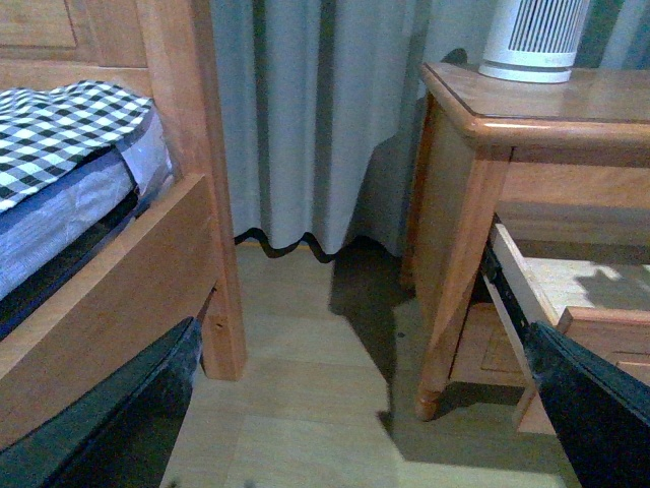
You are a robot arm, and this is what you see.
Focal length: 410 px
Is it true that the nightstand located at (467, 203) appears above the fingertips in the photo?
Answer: yes
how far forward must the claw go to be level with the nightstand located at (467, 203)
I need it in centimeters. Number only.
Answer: 32.3
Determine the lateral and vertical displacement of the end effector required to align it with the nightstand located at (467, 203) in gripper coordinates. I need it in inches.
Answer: right by 5.7 / down by 4.1
